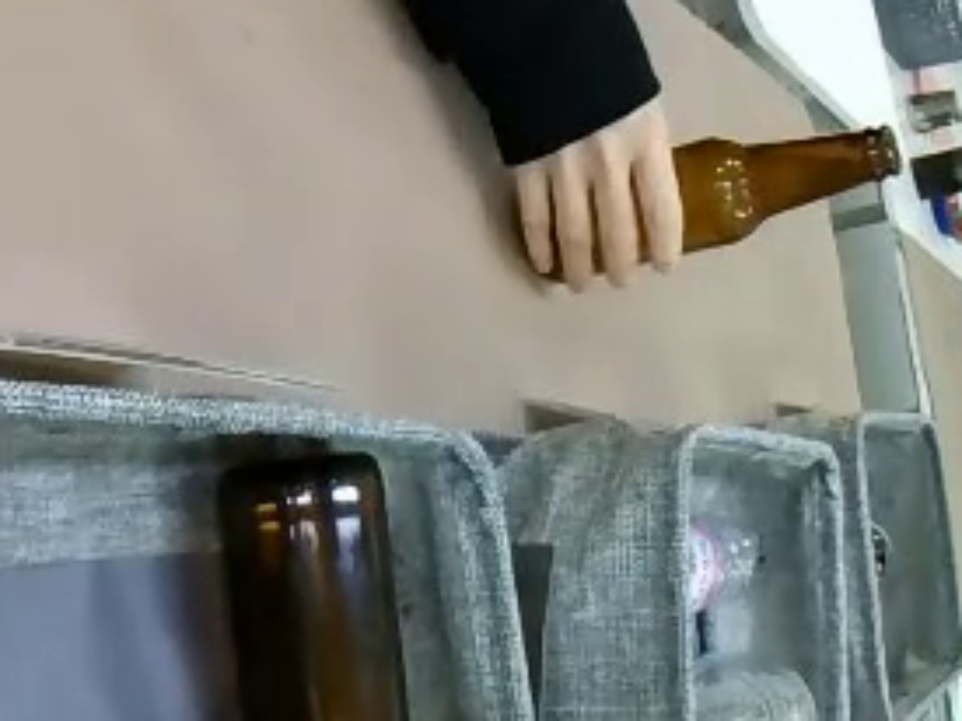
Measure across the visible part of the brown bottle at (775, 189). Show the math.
Actual size ≈ 9.9 cm
Edge pixels: (682, 197), (881, 180)
Size in pixels = sqrt((881 - 682)^2 + (197 - 180)^2) = 200 px
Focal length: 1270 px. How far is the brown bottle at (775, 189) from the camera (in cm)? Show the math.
Depth = focal length * actual size / size in pixels = 1270 * 9.9 / 200 = 62.9 cm
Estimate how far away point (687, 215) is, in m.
0.617
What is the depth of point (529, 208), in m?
0.622
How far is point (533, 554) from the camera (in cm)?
51.4
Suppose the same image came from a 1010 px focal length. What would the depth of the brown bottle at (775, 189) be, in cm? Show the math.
Depth = focal length * actual size / size in pixels = 1010 * 9.9 / 200 = 50.0 cm
